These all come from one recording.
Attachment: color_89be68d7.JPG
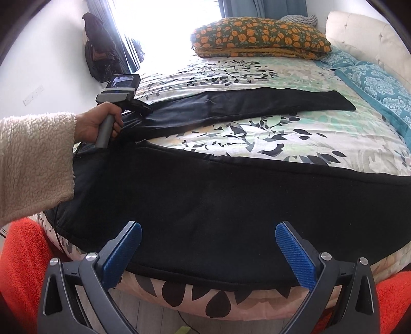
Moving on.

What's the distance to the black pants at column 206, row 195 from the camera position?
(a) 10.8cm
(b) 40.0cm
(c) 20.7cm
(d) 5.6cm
c
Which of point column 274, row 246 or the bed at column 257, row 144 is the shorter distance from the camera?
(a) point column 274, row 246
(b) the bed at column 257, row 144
a
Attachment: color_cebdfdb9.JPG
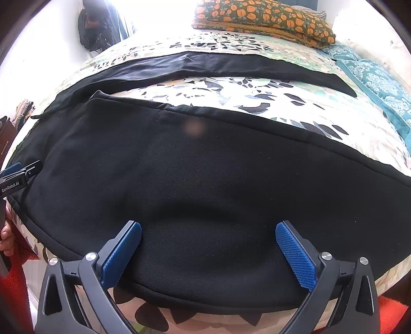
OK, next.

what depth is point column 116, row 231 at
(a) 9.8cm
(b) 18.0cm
a
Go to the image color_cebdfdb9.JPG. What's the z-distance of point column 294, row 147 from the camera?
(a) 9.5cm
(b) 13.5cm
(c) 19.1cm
b
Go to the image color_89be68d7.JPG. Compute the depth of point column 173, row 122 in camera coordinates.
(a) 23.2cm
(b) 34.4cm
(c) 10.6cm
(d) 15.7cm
b
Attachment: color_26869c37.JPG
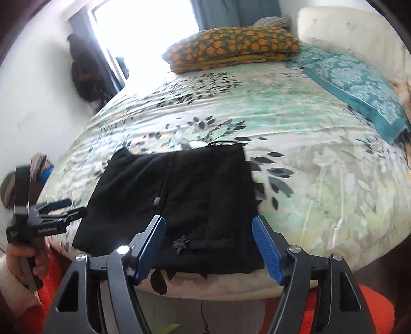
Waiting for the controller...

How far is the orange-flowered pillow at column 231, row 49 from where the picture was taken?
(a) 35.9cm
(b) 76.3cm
b
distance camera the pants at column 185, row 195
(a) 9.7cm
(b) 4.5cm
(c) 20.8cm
c
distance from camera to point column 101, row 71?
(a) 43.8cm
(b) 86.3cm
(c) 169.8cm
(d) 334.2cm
c
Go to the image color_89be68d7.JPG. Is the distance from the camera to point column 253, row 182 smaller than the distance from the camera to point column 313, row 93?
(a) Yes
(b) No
a
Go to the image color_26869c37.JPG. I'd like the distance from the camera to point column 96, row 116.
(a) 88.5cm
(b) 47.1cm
a
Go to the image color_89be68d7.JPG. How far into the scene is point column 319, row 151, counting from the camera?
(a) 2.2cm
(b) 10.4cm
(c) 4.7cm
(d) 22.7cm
d
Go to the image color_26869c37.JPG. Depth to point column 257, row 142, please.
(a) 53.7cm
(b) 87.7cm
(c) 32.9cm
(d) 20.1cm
c
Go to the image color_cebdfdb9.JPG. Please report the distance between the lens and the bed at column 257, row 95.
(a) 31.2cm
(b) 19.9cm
b
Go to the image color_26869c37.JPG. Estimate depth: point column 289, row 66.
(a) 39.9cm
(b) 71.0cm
b
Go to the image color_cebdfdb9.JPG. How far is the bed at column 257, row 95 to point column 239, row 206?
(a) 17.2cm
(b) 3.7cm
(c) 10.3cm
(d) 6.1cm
a
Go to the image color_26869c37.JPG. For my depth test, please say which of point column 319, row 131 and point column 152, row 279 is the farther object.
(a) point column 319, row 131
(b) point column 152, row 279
a
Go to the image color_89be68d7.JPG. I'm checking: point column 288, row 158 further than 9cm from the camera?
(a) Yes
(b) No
a
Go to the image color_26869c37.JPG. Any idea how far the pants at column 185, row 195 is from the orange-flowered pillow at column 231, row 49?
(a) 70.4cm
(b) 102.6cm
b
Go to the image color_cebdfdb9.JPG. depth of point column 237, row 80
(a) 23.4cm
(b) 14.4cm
a
